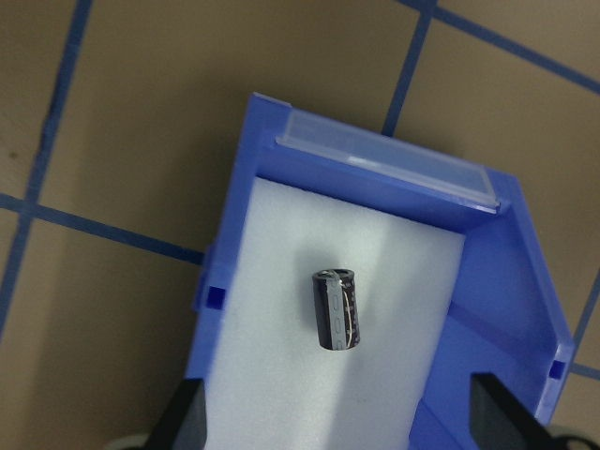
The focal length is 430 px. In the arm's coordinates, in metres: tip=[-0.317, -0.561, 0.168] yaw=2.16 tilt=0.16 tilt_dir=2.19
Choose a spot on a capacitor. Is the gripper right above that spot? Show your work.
Capacitor: pixel (336, 311)
Going straight down, the gripper lands at: (285, 287)
Offset right in the image: about 0.032 m
Offset up in the image: about -0.014 m
Image right, in the arm's axes = (cos(yaw), sin(yaw)) = (cos(2.16), sin(2.16)) = (-0.556, 0.831)
Image up, in the arm's axes = (-sin(yaw), cos(yaw)) = (-0.831, -0.556)
Move = offset right * image right + offset up * image up = 0.032 * (-0.556, 0.831) + (-0.014) * (-0.831, -0.556) = (-0.006, 0.034) m
Goal = tip + move = (-0.317, -0.561) + (-0.006, 0.034) = (-0.323, -0.527) m
Length of the move = sqrt((-0.006)^2 + 0.034^2) = 0.035 m
Lined up (within 0.02 m)? 0.035 >= 0.02, so no
